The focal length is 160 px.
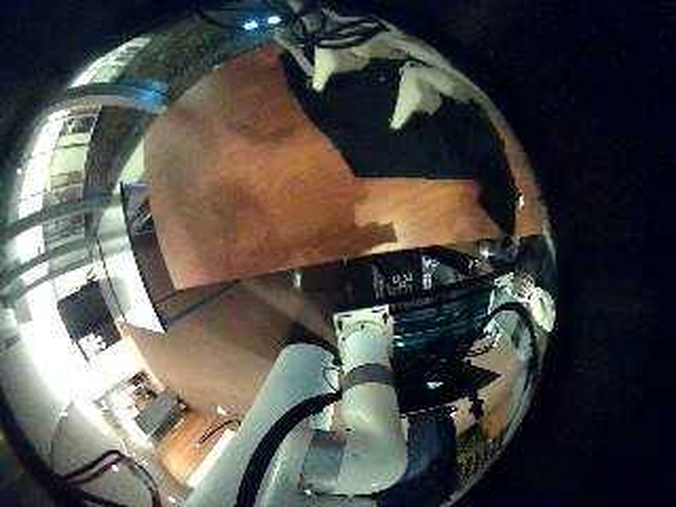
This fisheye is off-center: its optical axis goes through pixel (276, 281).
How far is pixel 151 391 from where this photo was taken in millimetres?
4951

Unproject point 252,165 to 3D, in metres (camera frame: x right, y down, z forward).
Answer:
(-0.044, -0.223, 0.262)

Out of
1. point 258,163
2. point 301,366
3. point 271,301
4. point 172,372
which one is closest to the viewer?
point 258,163

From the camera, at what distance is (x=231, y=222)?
0.320 meters

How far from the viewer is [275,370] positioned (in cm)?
98.5

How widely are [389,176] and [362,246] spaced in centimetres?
12.6

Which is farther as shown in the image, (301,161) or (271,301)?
(271,301)

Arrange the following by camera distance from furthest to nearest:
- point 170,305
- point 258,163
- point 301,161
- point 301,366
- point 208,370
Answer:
point 208,370 → point 170,305 → point 301,366 → point 258,163 → point 301,161

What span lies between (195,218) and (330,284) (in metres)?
0.877

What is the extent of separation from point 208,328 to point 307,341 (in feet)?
3.669

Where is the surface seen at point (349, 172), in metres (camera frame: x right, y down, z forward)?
(0.121, -0.178, 0.210)

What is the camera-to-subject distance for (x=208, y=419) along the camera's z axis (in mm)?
3456

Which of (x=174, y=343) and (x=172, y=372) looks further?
(x=172, y=372)

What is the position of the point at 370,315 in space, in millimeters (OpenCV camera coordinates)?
(213, 78, 315)

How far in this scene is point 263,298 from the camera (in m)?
1.245

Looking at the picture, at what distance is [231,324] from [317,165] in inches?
59.00

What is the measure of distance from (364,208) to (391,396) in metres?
0.297

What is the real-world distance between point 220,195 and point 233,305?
1188mm

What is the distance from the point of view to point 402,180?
0.594 ft

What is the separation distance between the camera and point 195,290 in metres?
1.556

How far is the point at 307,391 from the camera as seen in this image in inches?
30.61

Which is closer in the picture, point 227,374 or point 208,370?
point 227,374

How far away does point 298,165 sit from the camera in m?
0.235
